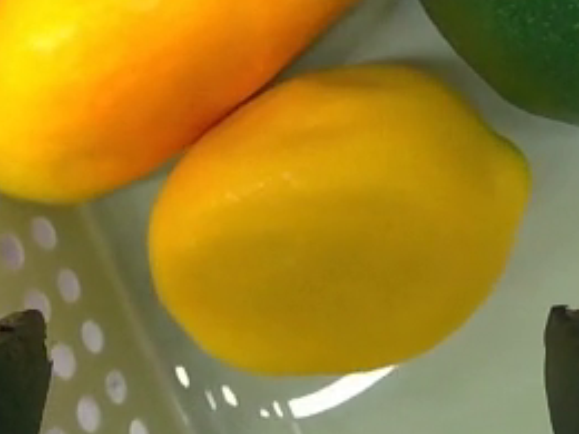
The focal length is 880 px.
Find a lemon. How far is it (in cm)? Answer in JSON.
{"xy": [335, 228], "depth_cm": 16.8}
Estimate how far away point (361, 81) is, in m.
0.184
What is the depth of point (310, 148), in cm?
16.9
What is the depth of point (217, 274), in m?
0.177
